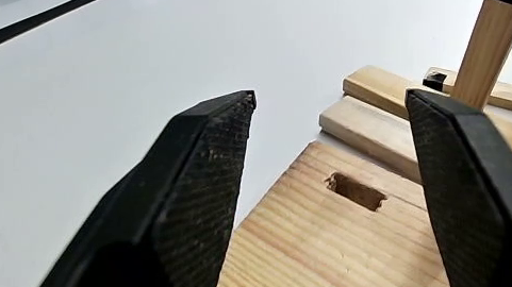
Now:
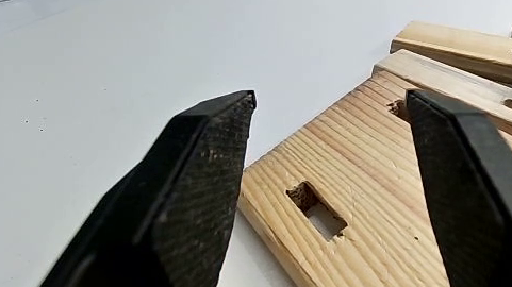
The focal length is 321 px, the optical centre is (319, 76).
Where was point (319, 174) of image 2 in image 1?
[264, 285]
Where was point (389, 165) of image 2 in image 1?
[335, 255]
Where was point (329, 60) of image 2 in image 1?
[258, 128]
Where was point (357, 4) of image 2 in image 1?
[279, 61]
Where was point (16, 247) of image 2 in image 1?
out of view
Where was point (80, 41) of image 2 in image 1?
out of view
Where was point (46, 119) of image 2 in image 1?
out of view
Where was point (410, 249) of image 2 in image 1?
out of view
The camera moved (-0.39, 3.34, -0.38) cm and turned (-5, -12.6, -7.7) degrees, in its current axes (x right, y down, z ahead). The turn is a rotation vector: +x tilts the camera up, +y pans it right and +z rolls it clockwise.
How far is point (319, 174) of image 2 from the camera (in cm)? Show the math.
Same point in image 1: (264, 285)
Lens distortion: small
Corrected for the turn = (264, 285) rotated by (5, 12.6, 7.7) degrees = (312, 239)
Shift in y = 239 - 174 = 65 px
Pixels from centre = 239 - 76 = 163 px
Depth = (focal length * move down - pixels from centre * move ahead) / shift = (321 * 3.34 - 163 * (-0.38)) / 65 = (1072.14 - (-61.94)) / 65 = 1134.08 / 65 = 17.4 cm
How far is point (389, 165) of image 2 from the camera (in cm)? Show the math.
Same point in image 1: (335, 255)
Lens distortion: small
Corrected for the turn = (335, 255) rotated by (5, 12.6, 7.7) degrees = (383, 229)
Shift in y = 229 - 165 = 64 px
Pixels from centre = 229 - 76 = 153 px
Depth = (focal length * move down - pixels from centre * move ahead) / shift = (321 * 3.34 - 153 * (-0.38)) / 64 = (1072.14 - (-58.14)) / 64 = 1130.28 / 64 = 17.7 cm
